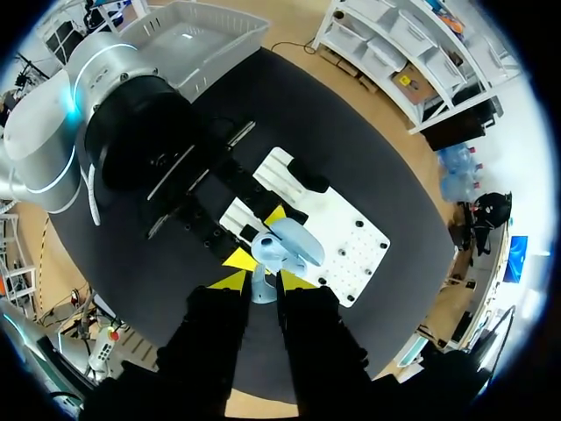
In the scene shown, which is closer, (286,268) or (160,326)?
(286,268)

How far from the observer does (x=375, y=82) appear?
42.53 inches

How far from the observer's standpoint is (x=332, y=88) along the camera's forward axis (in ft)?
3.808

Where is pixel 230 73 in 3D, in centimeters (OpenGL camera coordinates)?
(-7.9, 26.1, -29.5)

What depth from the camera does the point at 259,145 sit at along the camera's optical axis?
298mm

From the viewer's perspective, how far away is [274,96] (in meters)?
0.305

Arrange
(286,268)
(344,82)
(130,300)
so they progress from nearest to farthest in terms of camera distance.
(286,268) < (130,300) < (344,82)

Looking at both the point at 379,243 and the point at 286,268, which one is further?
the point at 379,243

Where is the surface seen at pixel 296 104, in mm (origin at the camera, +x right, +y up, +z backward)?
(51, 187, -310)

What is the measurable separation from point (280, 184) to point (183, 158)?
0.188 meters

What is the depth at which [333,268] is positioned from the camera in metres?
0.298

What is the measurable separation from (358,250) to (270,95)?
330 mm

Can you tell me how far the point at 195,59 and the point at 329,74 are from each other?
1.303 metres

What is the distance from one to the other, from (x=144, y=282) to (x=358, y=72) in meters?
1.908

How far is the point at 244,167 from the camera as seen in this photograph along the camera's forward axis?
11.53 inches

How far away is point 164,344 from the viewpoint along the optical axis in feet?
0.834

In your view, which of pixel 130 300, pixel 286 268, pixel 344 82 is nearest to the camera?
pixel 286 268

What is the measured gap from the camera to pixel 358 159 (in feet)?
1.053

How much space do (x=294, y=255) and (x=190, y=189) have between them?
0.305ft

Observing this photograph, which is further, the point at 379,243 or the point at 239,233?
the point at 379,243

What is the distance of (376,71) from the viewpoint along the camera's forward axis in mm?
984

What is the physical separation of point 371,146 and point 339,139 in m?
0.077

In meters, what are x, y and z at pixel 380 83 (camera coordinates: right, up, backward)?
(0.890, 0.969, -1.049)
